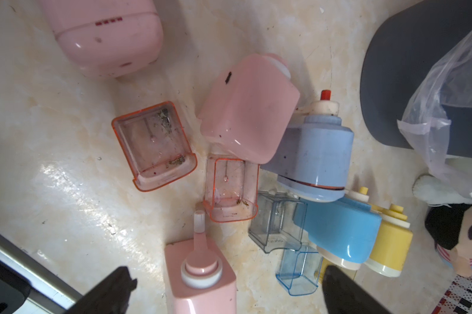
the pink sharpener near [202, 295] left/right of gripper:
left
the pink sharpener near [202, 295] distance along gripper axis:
32 mm
